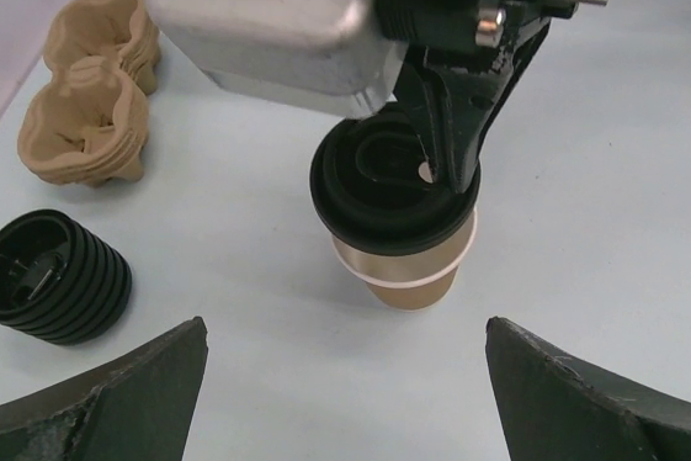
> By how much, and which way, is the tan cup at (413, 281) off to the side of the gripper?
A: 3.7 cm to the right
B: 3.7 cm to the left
A
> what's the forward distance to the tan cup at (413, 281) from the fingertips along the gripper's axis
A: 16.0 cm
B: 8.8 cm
B
